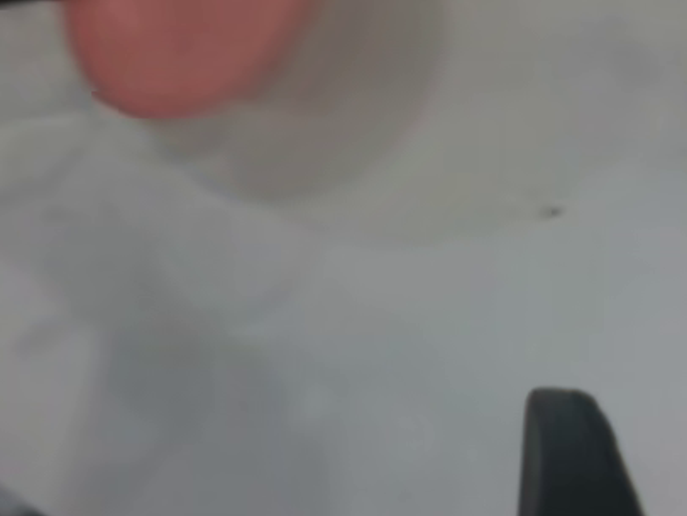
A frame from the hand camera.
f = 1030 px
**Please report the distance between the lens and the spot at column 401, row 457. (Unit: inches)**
18.6 in

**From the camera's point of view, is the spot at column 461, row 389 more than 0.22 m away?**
yes

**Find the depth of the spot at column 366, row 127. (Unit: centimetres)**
54.9 cm

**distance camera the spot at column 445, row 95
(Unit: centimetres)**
54.1 cm

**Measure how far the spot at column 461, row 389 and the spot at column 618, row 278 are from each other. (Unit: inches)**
3.5 in

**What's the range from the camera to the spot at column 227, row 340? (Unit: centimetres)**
52.5 cm

